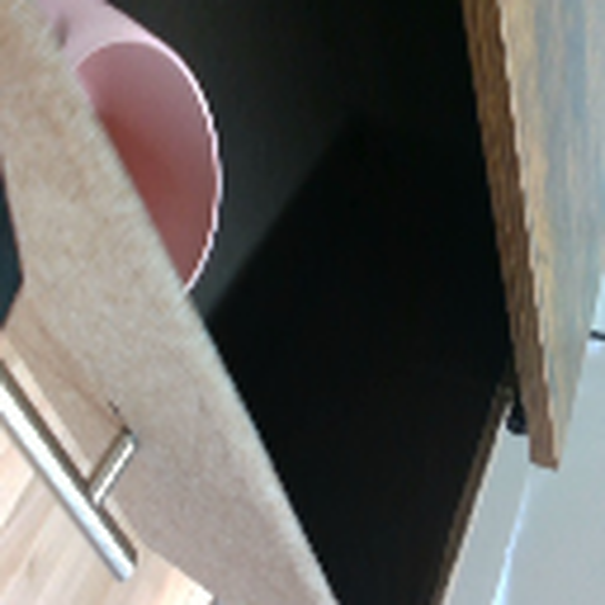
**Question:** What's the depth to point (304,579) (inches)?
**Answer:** 8.3 inches.

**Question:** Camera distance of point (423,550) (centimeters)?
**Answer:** 30.7 centimeters.

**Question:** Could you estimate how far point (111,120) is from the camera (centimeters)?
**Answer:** 28.5 centimeters.

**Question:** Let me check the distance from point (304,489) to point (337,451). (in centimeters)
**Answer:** 2.6 centimeters.

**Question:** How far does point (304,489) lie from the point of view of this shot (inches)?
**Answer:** 13.7 inches.

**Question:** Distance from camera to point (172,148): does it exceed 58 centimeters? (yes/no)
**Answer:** No.

